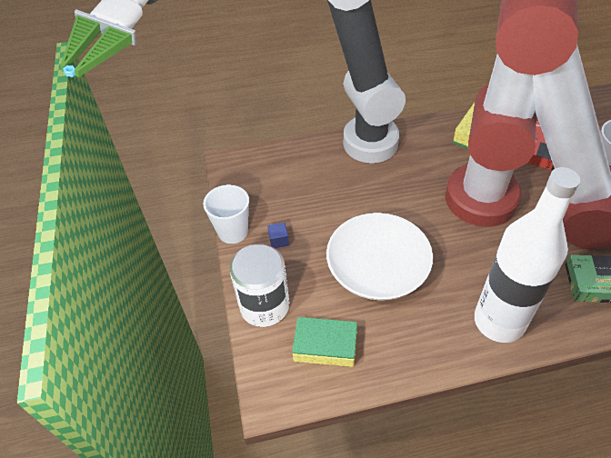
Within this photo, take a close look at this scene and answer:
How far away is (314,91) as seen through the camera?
8.099 feet

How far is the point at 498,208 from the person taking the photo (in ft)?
2.96

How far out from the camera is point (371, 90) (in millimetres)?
913

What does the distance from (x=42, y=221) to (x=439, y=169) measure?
0.66m

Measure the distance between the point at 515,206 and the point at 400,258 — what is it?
0.21 m

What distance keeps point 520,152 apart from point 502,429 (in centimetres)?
101.0

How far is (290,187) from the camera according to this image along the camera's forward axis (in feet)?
3.27

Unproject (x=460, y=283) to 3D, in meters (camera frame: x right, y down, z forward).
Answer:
(0.239, 0.085, 0.857)

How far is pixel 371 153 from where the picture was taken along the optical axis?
1.00m

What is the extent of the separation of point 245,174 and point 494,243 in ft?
1.48

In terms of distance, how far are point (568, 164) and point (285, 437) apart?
1.09 metres

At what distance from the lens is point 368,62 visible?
86.9cm

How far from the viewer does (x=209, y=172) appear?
1029 millimetres

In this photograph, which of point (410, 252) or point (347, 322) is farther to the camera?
point (410, 252)

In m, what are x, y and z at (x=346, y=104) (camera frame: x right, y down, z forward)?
(0.178, -0.536, 2.407)

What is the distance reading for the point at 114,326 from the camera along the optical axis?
2.609ft

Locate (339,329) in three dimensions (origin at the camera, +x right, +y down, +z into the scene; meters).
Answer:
(0.048, 0.140, 0.784)

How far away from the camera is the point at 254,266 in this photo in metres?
0.76

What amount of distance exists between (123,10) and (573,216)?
723 millimetres
